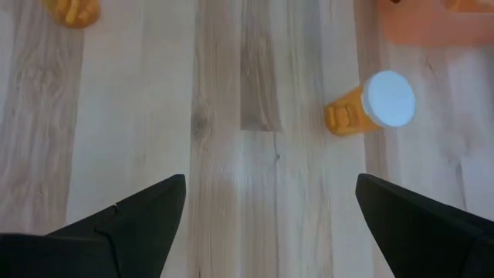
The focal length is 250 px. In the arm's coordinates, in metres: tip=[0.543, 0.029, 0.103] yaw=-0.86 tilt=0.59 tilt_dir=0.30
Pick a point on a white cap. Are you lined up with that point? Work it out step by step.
White cap: pixel (388, 97)
Going straight down, the gripper lands at: (227, 183)
Error right in the image ≈ 0.114 m
Error up in the image ≈ 0.065 m
Image right, in the arm's axes = (cos(yaw), sin(yaw)) = (cos(-0.86), sin(-0.86)) = (0.652, -0.758)
Image up, in the arm's axes = (-sin(yaw), cos(yaw)) = (0.758, 0.652)
Move = error right * image right + error up * image up = 0.114 * (0.652, -0.758) + 0.065 * (0.758, 0.652) = (0.124, -0.044) m
Goal = tip + move = (0.543, 0.029) + (0.124, -0.044) = (0.667, -0.015) m
Distance to move = sqrt(0.124^2 + (-0.044)^2) = 0.132 m
Lined up (within 0.02 m)? 0.132 >= 0.02, so no
